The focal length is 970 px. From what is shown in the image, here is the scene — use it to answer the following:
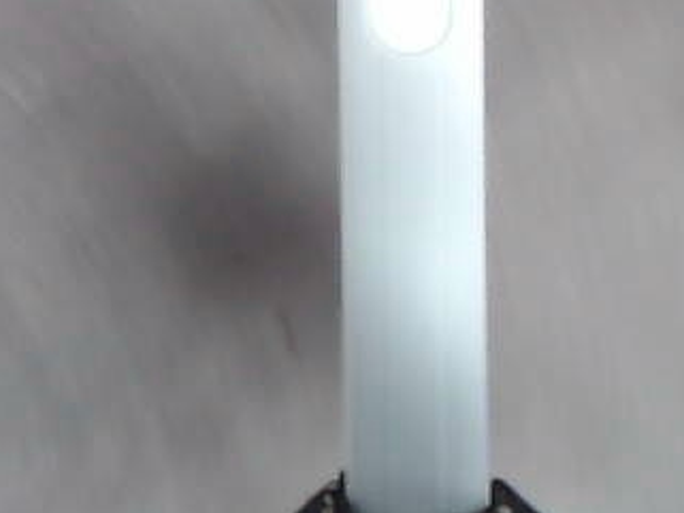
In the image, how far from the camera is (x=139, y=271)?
1.175 ft

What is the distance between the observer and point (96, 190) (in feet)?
1.209

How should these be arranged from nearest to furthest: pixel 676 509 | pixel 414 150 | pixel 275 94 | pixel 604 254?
1. pixel 414 150
2. pixel 676 509
3. pixel 604 254
4. pixel 275 94

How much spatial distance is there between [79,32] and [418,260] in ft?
1.016

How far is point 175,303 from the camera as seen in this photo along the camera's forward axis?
0.353 meters

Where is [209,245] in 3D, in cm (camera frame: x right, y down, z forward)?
(-4.8, -0.4, 35.9)

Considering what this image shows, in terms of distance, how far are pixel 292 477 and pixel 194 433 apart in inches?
1.49

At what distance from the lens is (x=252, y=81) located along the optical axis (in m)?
0.377

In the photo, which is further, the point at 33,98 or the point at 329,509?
the point at 33,98

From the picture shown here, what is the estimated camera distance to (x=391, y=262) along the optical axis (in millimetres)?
112

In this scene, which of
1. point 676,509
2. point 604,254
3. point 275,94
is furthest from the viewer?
point 275,94

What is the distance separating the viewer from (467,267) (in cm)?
11.1

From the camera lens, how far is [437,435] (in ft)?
0.366

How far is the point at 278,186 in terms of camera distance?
364mm

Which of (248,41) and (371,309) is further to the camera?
(248,41)

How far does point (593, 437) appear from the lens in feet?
1.075

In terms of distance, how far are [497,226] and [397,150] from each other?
24.7 centimetres

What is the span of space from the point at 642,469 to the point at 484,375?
0.768ft

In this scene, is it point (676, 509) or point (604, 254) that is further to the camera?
point (604, 254)

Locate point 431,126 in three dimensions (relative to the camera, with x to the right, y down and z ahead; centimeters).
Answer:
(1.0, -1.5, 11.1)

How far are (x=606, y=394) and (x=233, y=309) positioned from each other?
0.447 ft

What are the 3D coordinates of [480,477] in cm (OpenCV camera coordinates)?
(1.7, 2.7, 11.4)
